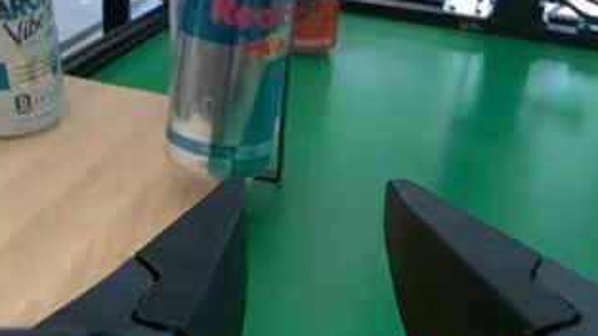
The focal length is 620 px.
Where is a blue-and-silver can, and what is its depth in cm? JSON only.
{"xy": [230, 18], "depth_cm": 27.4}
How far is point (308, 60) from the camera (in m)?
0.64
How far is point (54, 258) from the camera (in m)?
0.28
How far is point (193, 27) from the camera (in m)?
0.28
